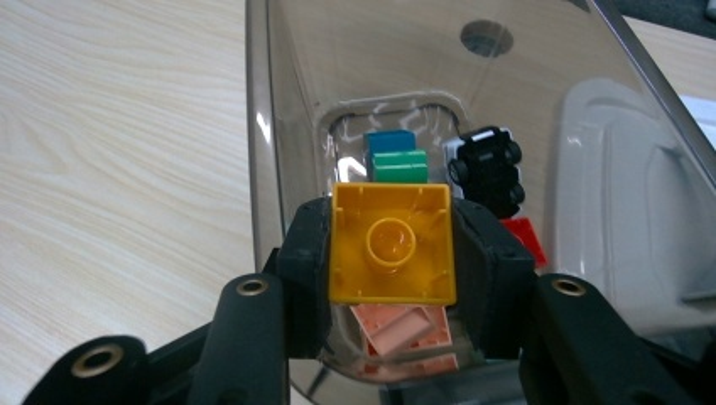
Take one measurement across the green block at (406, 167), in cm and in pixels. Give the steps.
Physical size ≈ 3.3 cm
Endpoints: (374, 167), (426, 167)
Apparent size = 426 − 374 = 52 px
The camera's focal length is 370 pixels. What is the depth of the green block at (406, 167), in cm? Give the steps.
Distance from the camera = focal length × physical size / apparent size = 370 × 3.3 / 52 = 23.5 cm
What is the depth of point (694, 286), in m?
0.224
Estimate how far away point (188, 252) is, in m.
0.252
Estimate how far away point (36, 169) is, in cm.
28.3
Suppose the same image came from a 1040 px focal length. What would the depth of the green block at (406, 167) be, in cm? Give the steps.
Distance from the camera = focal length × physical size / apparent size = 1040 × 3.3 / 52 = 66.0 cm
